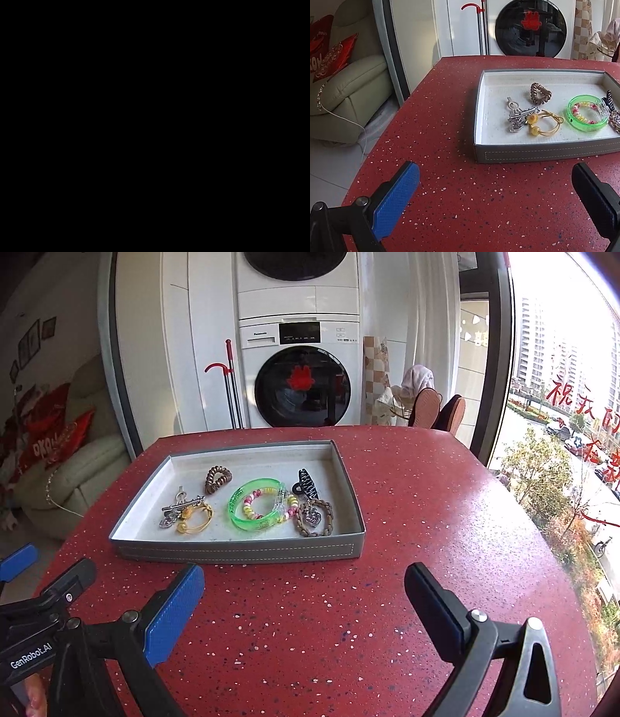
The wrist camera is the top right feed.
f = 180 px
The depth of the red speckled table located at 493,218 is 17.7 centimeters.
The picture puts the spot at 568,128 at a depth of 24.8 centimeters.
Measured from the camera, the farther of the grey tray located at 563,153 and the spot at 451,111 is the spot at 451,111.
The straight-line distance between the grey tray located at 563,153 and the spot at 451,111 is 20.6 centimeters.
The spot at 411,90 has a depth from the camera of 116.4 centimeters.
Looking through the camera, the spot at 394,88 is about 117.8 centimeters away.
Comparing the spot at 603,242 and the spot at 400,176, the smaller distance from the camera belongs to the spot at 400,176.
